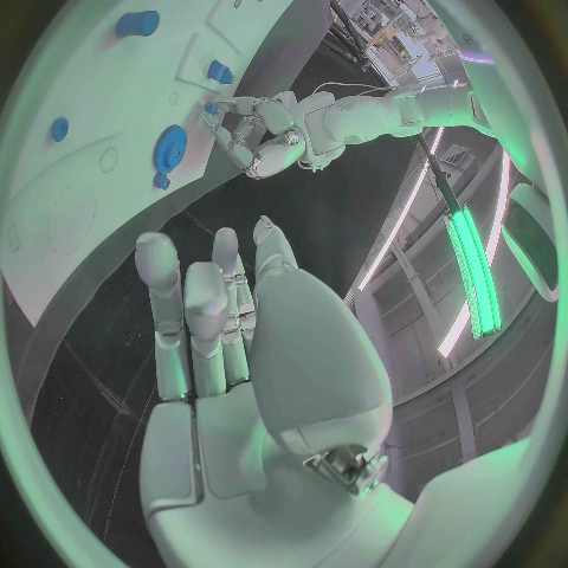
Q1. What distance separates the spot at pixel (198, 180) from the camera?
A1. 0.334 metres

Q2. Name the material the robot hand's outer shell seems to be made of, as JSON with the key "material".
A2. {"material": "plastic"}

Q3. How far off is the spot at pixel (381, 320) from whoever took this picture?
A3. 2.198 metres

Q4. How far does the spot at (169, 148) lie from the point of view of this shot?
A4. 0.162 metres

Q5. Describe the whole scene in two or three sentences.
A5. A pale robot hand fills the foreground of a round, wide-angle view, with its fingers pointing up. Beyond it, a second robot hand reaches towards a white surface that holds several blue parts. The background has a dark floor, bright light strips and what looks like an indoor workspace.

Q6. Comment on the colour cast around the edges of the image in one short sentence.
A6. The edges of the view have a green tint, fading into dark corners.

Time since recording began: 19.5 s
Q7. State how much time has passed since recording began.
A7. 19.5 seconds

